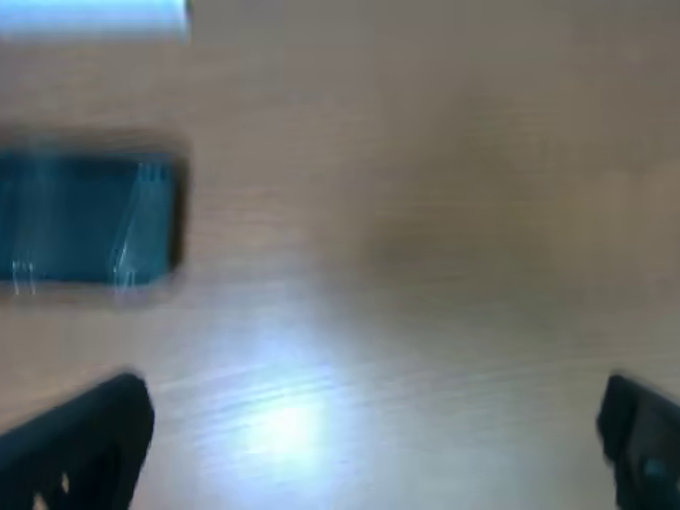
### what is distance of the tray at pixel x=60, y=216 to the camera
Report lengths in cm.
About 43.6cm

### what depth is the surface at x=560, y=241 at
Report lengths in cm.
About 44.3cm

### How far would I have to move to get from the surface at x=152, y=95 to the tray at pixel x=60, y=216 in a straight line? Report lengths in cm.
About 14.0cm

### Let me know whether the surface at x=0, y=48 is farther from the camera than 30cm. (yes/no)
Yes

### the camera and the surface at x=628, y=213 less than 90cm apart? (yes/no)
Yes

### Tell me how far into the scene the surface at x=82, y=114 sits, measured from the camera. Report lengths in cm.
About 45.3cm

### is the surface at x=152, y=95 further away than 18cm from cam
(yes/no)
Yes

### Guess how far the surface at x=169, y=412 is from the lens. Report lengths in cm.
About 41.1cm

